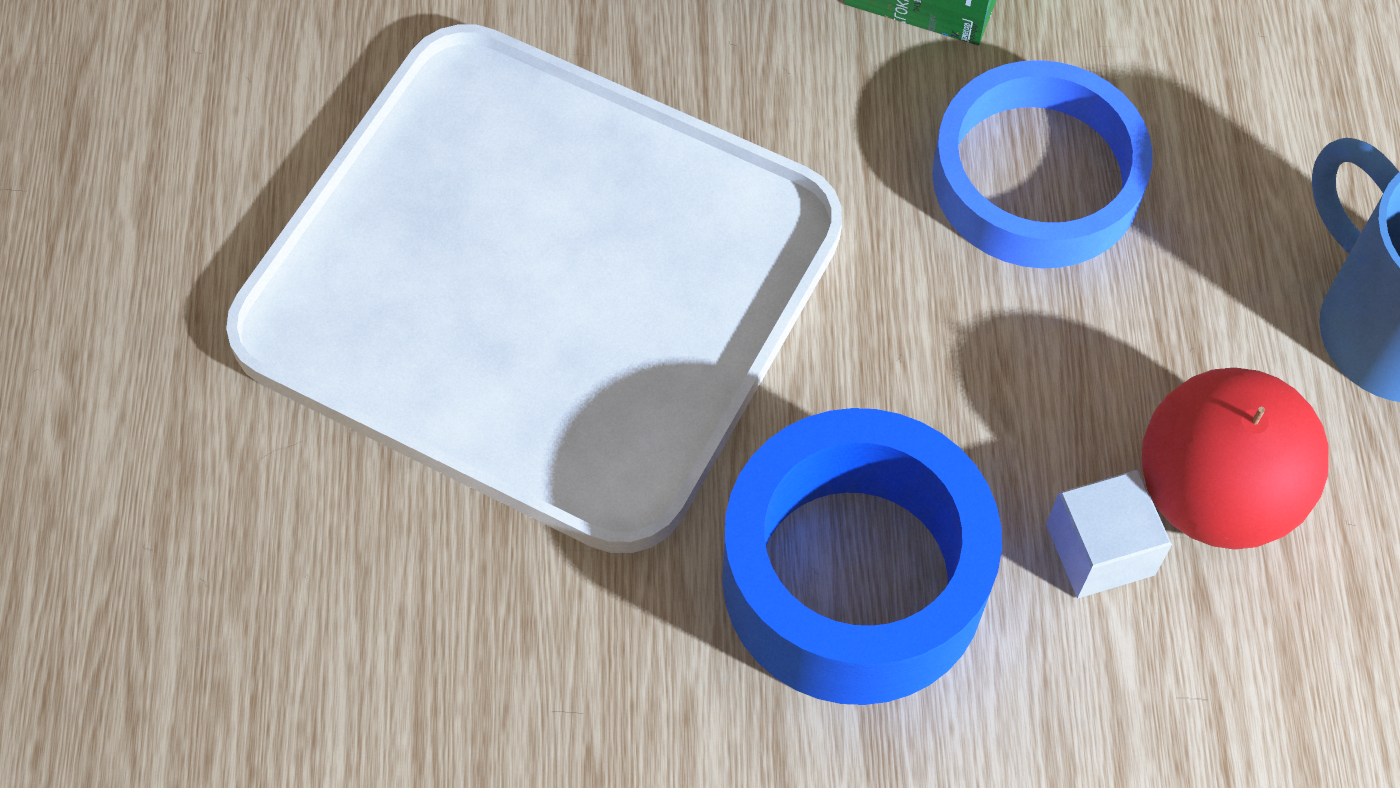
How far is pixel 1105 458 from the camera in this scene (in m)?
0.86

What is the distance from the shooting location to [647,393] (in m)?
0.87

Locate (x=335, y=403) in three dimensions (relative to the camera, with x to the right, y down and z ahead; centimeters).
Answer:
(-15.1, 0.4, 85.8)

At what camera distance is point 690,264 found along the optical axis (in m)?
0.90

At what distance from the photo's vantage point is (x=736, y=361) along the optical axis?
0.88 metres

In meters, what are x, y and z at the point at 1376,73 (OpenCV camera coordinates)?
(0.310, -0.147, 0.953)

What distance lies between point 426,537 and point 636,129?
0.701 ft

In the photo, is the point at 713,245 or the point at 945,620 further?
the point at 713,245

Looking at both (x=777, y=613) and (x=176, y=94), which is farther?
(x=176, y=94)

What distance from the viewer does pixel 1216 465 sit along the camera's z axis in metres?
0.80

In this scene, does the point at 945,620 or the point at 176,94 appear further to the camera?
the point at 176,94

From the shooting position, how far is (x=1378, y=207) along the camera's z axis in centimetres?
82.3

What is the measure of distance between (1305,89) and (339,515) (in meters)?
0.47

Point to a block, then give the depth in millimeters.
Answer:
(1108, 533), 812 millimeters

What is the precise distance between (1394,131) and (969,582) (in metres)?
0.32

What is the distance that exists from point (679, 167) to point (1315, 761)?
0.37 m

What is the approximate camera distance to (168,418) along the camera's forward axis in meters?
0.87

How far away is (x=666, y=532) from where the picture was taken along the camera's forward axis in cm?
84.1
